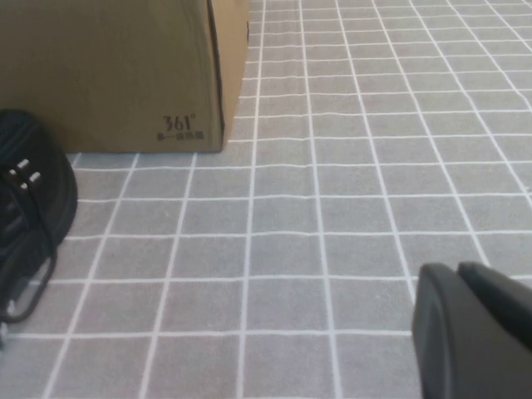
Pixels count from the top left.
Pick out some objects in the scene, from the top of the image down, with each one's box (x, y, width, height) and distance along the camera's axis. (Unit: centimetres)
brown cardboard box: [0, 0, 249, 152], 36.5 cm
black bag: [0, 111, 77, 219], 32.8 cm

